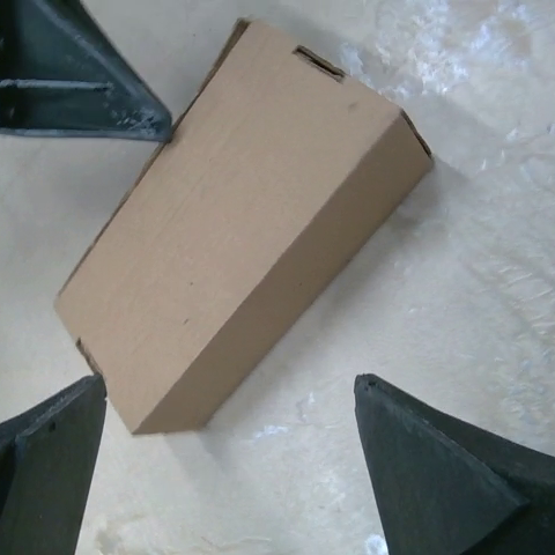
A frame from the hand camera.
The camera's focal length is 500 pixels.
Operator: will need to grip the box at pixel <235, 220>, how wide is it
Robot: 105 millimeters
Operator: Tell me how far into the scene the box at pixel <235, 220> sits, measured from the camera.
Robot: 218 millimeters
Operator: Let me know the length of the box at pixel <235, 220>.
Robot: 179 millimeters
